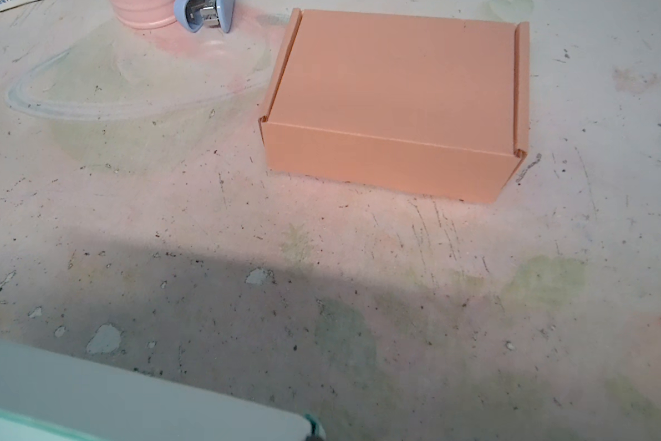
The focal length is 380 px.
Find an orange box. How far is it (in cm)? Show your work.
Location: (398, 100)
Edges: (266, 98), (528, 114)
Size in pixels = √((528 − 266)² + (114 − 98)²) = 262 px
Actual size ≈ 15.3 cm
Distance from the camera = focal length × actual size / size in pixels = 380 × 15.3 / 262 = 22.2 cm
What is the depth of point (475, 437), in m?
0.189
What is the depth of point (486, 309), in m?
0.213
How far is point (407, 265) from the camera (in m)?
0.229
